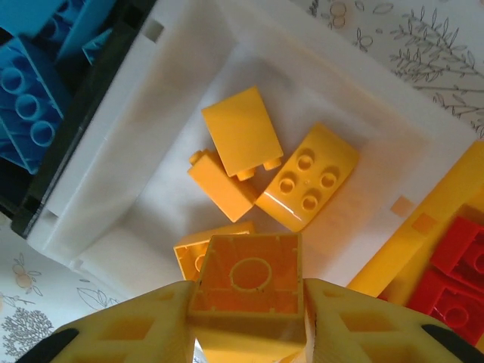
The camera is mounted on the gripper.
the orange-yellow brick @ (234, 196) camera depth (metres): 0.17
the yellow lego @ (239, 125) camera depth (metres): 0.15
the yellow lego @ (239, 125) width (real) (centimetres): 3
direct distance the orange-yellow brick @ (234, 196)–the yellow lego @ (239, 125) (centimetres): 4
